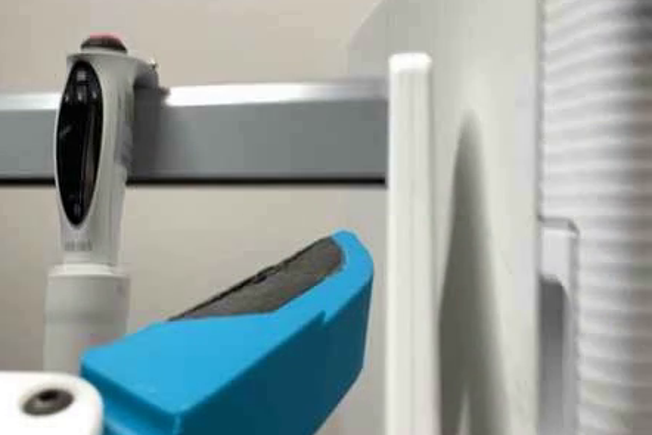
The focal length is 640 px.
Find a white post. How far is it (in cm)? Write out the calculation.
Position in the image: (410, 403)
Opposite edges: (385, 288), (435, 288)
Size in the image = 435 - 385 = 50 px
Physical size ≈ 2.0 cm
Depth = focal length * physical size / size in the image = 640 * 2.0 / 50 = 25.6 cm
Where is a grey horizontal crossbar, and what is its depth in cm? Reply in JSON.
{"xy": [319, 131], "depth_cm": 29.9}
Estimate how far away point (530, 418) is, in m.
0.24
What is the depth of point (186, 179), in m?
0.31
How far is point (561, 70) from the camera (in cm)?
23.1
